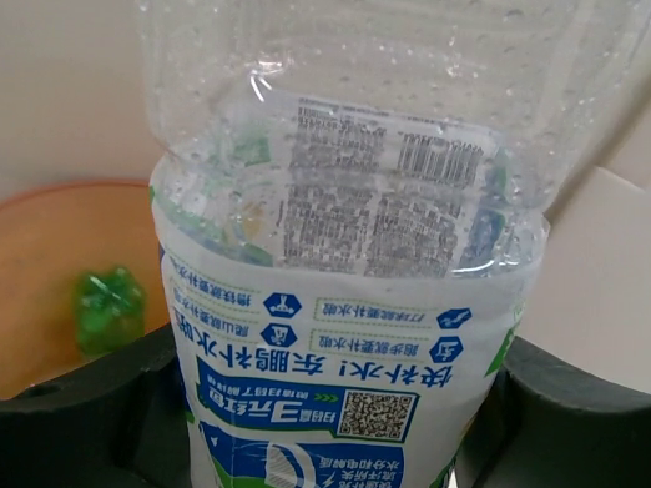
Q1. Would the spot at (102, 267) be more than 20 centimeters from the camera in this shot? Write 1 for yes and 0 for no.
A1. 1

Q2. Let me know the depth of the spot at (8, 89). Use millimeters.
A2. approx. 335 millimeters

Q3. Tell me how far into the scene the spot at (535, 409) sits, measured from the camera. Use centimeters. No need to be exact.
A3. approx. 7 centimeters

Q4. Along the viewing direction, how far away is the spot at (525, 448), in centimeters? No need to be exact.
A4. approx. 7 centimeters

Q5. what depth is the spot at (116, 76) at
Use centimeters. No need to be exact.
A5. approx. 36 centimeters

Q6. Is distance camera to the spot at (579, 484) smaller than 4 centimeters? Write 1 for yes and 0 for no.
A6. 0

